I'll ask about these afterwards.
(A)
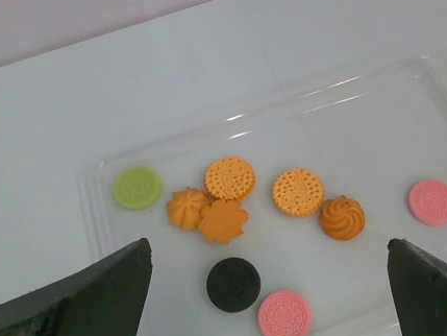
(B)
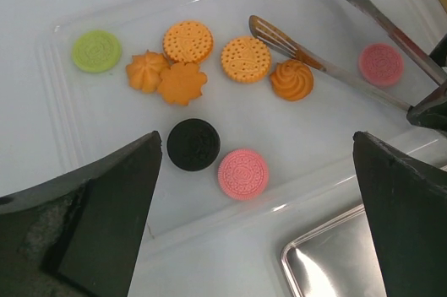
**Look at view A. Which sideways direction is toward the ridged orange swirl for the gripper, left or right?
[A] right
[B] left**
A

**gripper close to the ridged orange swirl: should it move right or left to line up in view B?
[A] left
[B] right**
B

